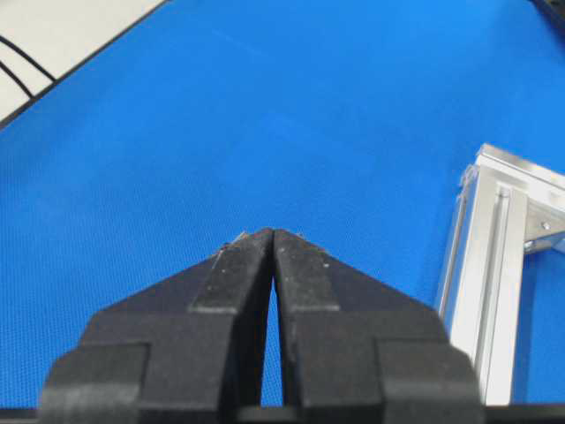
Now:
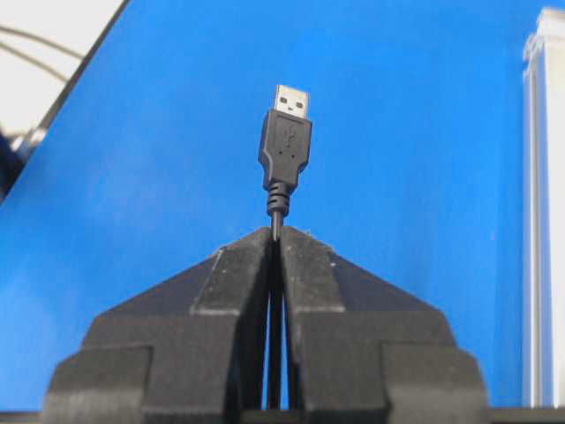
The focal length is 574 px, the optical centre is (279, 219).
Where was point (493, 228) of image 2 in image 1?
hidden
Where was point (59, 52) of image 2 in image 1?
[32, 68]
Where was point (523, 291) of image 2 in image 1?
hidden
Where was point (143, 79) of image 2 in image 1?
[106, 112]
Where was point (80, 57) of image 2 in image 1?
[51, 79]
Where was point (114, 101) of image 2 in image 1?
[71, 124]
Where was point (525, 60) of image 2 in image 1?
[461, 185]
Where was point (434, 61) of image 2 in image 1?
[380, 166]
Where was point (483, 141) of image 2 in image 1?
[409, 247]
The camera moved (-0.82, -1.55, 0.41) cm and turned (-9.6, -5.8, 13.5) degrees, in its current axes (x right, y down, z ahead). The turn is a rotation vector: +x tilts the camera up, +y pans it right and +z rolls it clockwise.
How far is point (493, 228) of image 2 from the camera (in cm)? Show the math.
In image 1: hidden, so can't triangulate
Depth ≈ 25.8 cm
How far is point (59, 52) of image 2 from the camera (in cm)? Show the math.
In image 1: (32, 68)
Lens distortion: small
With the camera's turn undone = (32, 68) rotated by (9.6, 5.8, -13.5) degrees = (48, 26)
Parallax in y = 26 − 52 = -26 px
Pixels from centre = 26 − 219 = -193 px
Depth = (focal length × move down − pixels from centre × move ahead) / parallax = (574 × (-1.55) − (-193) × 0.41) / (-26) = (-889.7 − (-79.13)) / (-26) = -810.57 / (-26) = 31.2 cm
